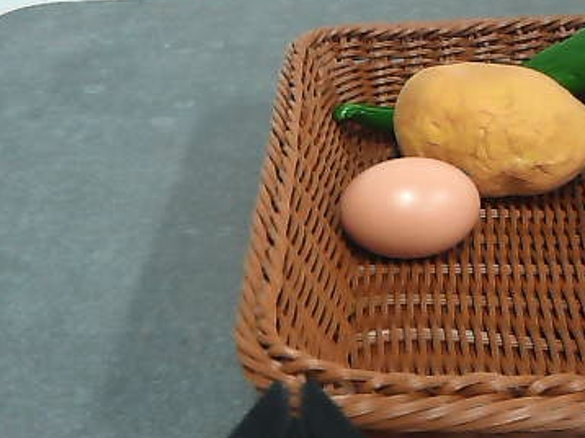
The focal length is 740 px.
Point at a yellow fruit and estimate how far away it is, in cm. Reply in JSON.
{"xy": [505, 125], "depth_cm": 32.6}
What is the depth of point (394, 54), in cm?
43.1
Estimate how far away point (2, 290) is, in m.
0.341
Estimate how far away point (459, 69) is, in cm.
35.3
